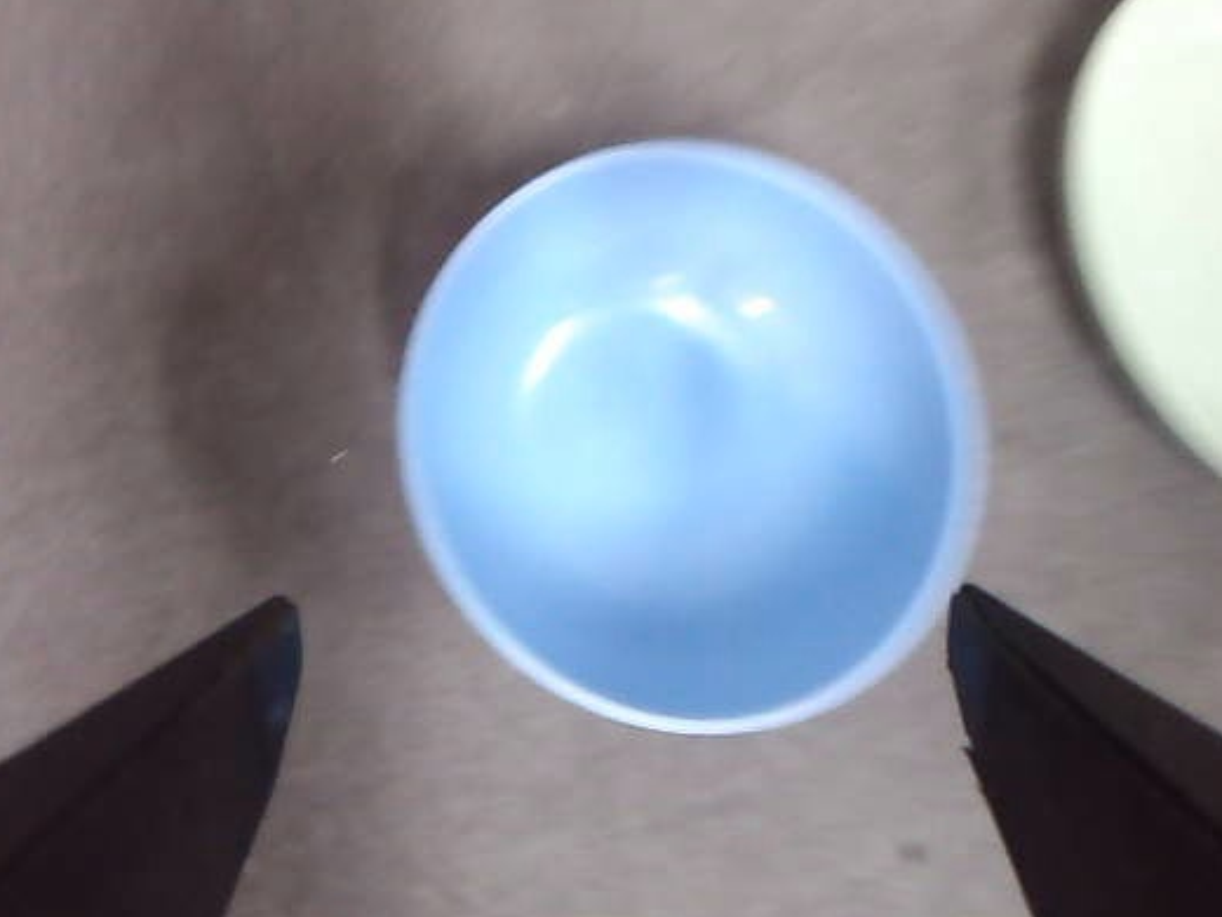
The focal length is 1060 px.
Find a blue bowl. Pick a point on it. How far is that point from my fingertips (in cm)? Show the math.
Where the fingertips would meet: at (637, 622), depth ~ 12.3 cm
Blue bowl: at (692, 412), depth ~ 29.0 cm
Ahead = object depth - fingertip depth = 29.0 - 12.3 = 16.7 cm
Right of the fingertips ~ 1.6 cm
Down from the fingertips ~ -1.7 cm
Straight-line distance = sqrt(ahead**2 + right**2 + down**2) = sqrt(16.7**2 + 1.6**2 + (-1.7)**2) = 16.9 cm
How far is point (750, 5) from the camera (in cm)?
31.9
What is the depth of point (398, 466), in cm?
27.9
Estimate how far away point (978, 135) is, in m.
0.33
